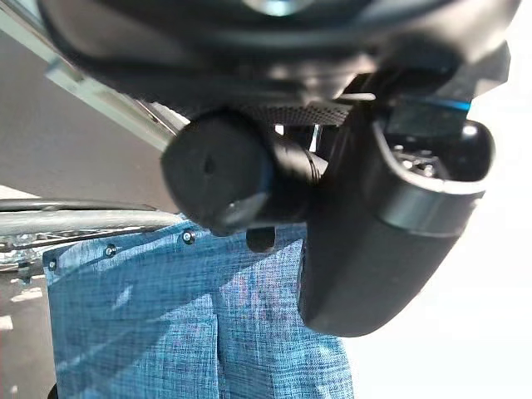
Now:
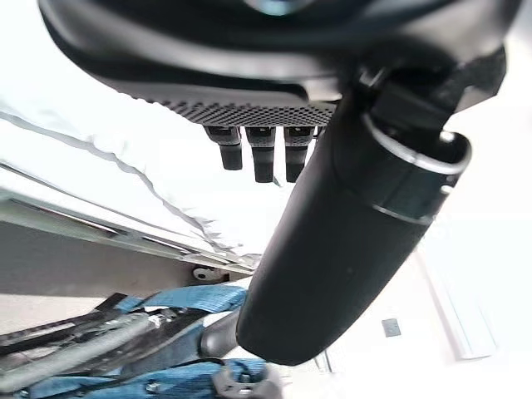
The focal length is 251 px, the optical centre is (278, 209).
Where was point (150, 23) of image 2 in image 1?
on the gripper
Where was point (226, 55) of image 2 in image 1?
moved
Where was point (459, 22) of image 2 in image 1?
on the gripper
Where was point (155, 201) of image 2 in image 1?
hidden
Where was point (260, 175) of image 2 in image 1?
moved
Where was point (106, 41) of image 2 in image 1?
on the gripper
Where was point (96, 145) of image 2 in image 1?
out of view
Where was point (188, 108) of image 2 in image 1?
on the gripper
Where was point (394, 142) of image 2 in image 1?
moved
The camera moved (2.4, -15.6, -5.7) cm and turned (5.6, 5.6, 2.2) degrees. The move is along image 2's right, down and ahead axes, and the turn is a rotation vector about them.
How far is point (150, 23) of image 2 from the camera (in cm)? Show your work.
Same point in image 1: it moves with the camera, so can't triangulate
Depth by eye ≈ 4.2 cm
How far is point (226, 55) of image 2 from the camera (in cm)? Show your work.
Same point in image 1: it moved, so can't triangulate
Depth by eye ≈ 4.5 cm
